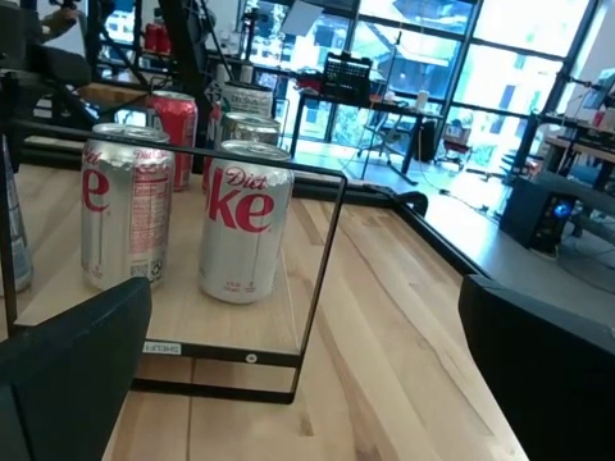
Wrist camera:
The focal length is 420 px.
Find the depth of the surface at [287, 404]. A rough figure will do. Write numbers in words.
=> twelve inches
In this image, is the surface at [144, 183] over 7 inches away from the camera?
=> yep
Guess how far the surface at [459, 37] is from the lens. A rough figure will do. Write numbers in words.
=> one hundred fifty-nine inches
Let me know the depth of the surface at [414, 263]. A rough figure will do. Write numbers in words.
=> twenty-five inches
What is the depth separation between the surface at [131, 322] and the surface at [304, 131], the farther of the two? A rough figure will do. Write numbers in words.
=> one hundred fifty-nine inches
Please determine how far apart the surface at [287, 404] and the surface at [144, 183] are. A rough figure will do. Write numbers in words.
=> eight inches
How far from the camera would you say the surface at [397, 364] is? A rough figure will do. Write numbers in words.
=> fifteen inches
